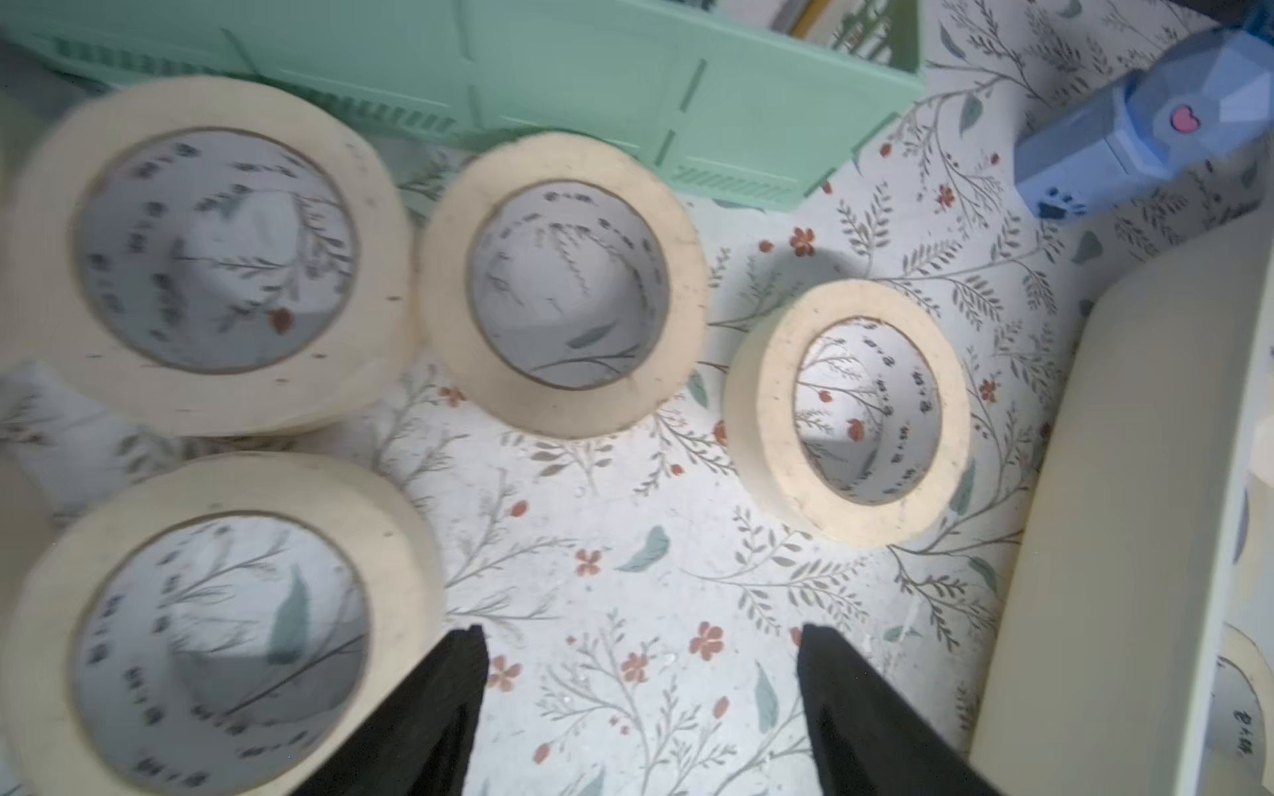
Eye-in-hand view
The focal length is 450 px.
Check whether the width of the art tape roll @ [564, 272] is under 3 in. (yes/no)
no
